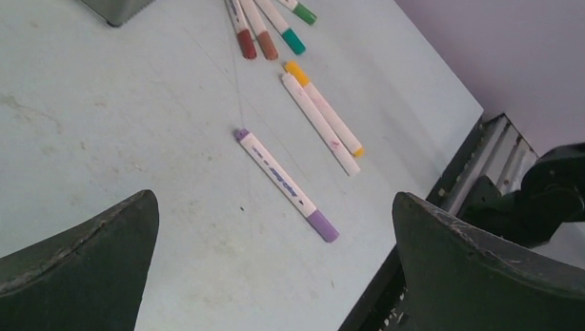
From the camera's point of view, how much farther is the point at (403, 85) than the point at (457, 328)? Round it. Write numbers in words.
forty-six centimetres
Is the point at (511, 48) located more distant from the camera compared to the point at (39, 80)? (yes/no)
yes
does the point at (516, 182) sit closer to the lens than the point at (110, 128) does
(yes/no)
no
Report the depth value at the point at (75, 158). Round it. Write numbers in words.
twenty-six centimetres
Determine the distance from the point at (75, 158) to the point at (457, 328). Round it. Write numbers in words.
twenty-five centimetres
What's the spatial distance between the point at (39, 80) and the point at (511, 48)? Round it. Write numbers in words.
sixty-seven centimetres
